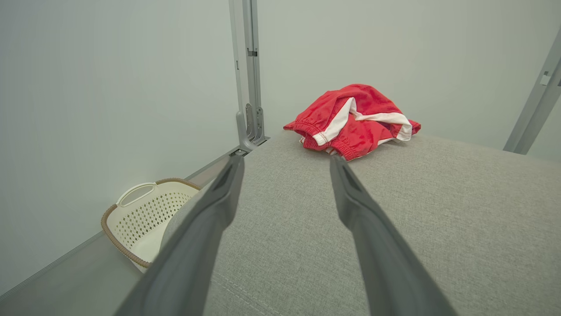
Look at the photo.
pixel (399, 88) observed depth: 75 cm
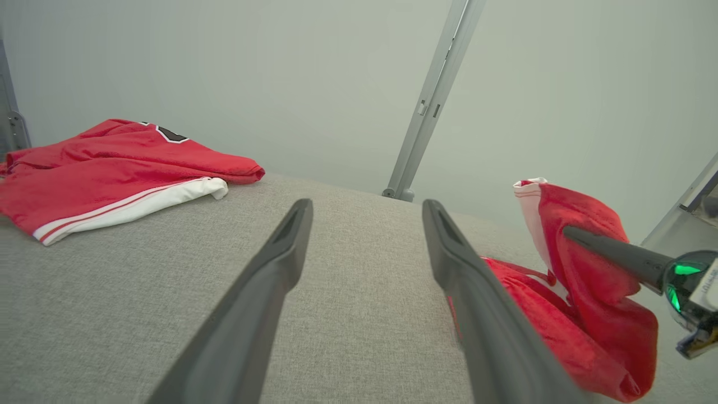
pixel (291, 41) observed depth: 62 cm
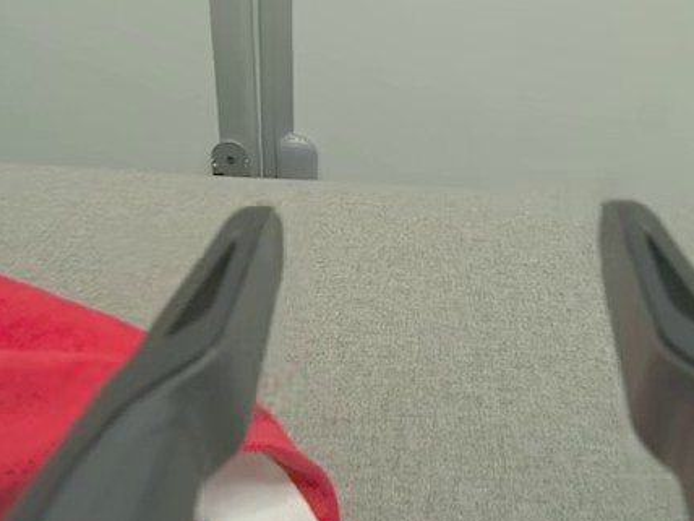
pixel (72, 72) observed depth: 76 cm
